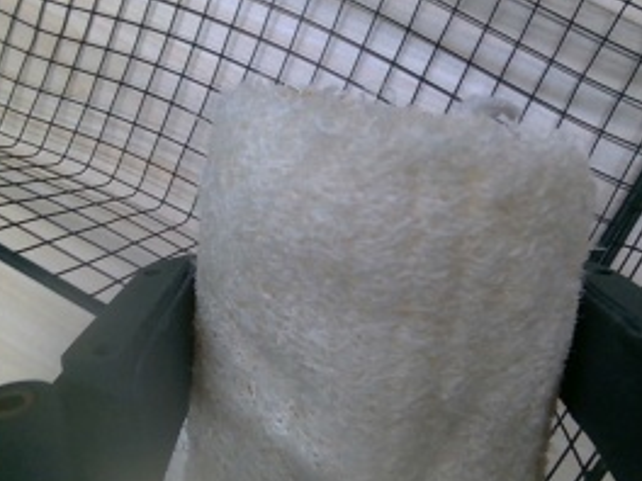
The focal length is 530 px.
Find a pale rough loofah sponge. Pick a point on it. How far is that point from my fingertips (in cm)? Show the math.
Where the fingertips would meet: pixel (364, 287), depth ≈ 11.2 cm
Pale rough loofah sponge: pixel (397, 219), depth ≈ 6.3 cm
Ahead = object depth − fingertip depth = 6.3 − 11.2 = -4.9 cm
Right of the fingertips ≈ 0.0 cm
Down from the fingertips ≈ -1.1 cm
Distance = √(ahead² + right² + down²) = √((-4.9)² + 0.0² + (-1.1)²) = 5.0 cm
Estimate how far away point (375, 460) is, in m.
0.07
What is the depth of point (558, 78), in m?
0.18
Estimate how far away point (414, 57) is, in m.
0.19
